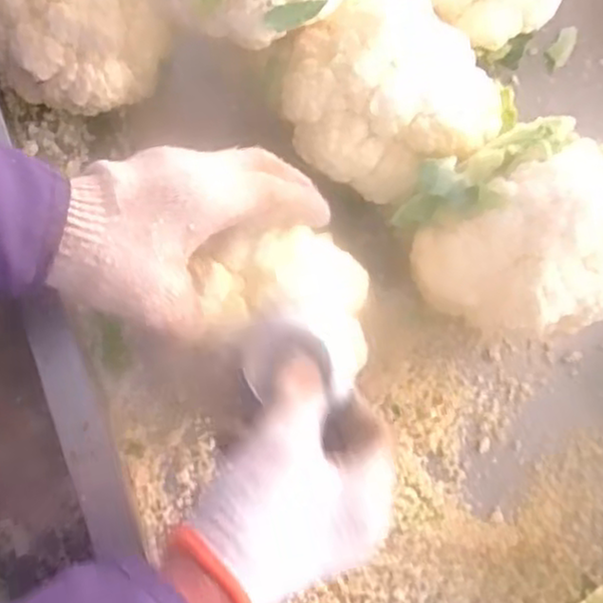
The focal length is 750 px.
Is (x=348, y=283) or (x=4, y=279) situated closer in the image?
(x=4, y=279)

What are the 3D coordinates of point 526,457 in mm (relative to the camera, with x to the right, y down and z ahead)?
(157, 109, 581)

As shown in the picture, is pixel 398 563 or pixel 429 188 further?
pixel 398 563

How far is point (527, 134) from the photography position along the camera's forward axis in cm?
47.9

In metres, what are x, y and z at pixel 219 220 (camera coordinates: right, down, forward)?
(-0.043, -0.042, 0.382)

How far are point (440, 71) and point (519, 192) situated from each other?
0.356 feet

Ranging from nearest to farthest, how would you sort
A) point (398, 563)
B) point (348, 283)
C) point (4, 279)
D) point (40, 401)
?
point (4, 279), point (348, 283), point (398, 563), point (40, 401)

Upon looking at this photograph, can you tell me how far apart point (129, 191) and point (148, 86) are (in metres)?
0.19

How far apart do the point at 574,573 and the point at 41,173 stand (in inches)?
17.65

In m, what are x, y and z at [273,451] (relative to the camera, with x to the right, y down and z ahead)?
(-0.015, 0.072, 0.374)

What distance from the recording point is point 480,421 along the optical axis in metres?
0.58

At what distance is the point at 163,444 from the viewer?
0.53 meters

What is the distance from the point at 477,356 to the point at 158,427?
24.2 cm

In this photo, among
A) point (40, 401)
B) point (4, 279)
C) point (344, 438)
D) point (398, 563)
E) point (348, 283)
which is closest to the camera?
point (4, 279)

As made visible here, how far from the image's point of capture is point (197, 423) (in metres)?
0.54

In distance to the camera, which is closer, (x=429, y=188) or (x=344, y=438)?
(x=344, y=438)

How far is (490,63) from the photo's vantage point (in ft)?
1.95

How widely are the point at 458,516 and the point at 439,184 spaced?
0.23 metres

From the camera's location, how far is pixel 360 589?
0.53 m

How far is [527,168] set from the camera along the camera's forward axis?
46.4cm

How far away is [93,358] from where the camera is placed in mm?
529

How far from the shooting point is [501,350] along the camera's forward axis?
0.59 meters

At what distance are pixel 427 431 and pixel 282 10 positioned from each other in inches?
12.20
